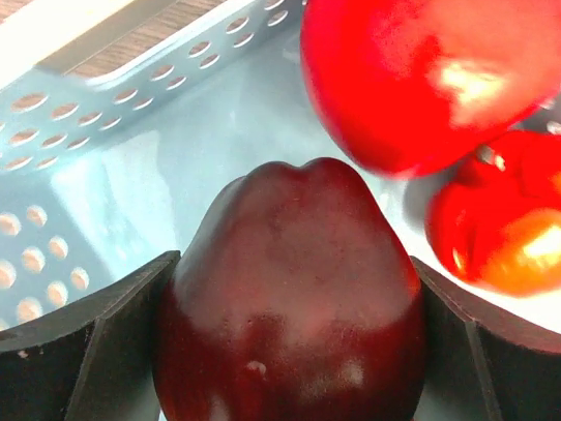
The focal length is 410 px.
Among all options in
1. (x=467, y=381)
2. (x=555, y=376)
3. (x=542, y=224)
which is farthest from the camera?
(x=542, y=224)

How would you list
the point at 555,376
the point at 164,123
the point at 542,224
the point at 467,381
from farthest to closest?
the point at 164,123 > the point at 542,224 > the point at 467,381 > the point at 555,376

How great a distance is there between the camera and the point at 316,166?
11.4cm

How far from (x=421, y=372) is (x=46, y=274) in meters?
0.132

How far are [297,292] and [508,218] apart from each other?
9.3cm

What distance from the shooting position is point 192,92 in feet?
0.550

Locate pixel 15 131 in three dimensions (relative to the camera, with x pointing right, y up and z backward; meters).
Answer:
(-0.075, 0.022, -0.116)

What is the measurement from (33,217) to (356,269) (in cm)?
12.9

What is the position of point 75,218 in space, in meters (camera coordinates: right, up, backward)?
(-0.088, -0.004, -0.176)

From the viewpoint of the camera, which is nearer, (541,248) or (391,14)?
(391,14)

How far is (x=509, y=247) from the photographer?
13.7 centimetres

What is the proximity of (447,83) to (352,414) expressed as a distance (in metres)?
0.082

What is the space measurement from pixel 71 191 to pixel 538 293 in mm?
191

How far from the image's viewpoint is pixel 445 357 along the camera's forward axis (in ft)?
0.310

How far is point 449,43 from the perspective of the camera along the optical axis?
99 millimetres

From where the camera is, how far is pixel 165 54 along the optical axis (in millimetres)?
120

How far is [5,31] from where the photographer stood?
3.46 inches

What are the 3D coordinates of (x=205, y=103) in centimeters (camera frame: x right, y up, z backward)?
(-3.1, 4.4, -16.9)

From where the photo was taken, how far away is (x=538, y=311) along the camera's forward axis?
0.600ft

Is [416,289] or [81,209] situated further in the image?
[81,209]

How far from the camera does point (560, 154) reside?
0.137 m

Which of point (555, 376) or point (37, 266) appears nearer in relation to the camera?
point (555, 376)

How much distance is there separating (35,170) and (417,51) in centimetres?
14.1
